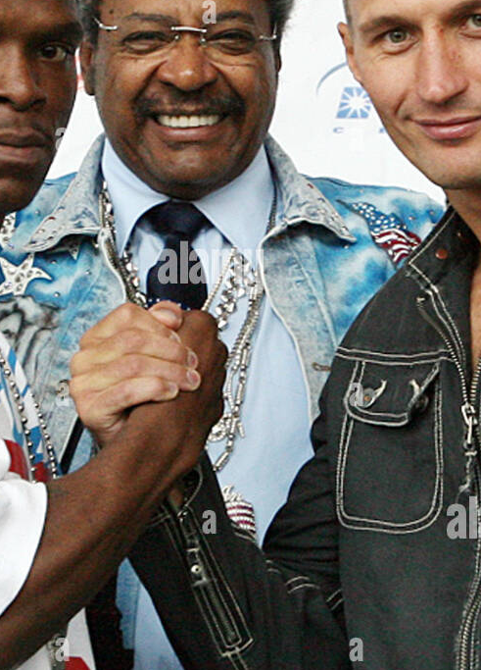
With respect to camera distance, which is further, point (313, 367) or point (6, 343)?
point (313, 367)

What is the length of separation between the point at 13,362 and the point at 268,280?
1.03m

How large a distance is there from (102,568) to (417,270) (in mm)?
801

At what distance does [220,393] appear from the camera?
77.9 inches

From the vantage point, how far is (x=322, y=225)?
2.96 m

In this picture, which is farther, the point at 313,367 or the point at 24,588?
the point at 313,367

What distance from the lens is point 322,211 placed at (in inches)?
117

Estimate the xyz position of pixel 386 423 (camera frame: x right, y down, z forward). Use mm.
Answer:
(208, 126, 2172)

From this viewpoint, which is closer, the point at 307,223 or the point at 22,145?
the point at 22,145

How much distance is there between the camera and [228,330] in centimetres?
287

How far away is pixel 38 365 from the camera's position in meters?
2.81

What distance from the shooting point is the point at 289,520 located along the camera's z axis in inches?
91.3

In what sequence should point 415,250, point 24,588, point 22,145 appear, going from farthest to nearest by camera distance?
point 415,250 > point 22,145 > point 24,588

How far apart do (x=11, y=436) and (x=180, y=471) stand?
0.69ft

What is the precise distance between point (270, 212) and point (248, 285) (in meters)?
0.16

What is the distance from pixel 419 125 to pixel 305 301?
82 cm

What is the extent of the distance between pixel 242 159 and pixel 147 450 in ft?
4.26

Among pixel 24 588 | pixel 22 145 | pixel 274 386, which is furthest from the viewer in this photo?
pixel 274 386

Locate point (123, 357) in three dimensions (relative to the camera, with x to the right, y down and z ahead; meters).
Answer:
(-0.14, 0.03, 1.86)

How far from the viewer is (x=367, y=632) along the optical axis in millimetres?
2129

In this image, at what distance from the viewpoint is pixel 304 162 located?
306 centimetres

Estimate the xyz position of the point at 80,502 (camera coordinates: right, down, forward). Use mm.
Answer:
(-172, 180, 1632)

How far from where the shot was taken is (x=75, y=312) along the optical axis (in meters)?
2.87
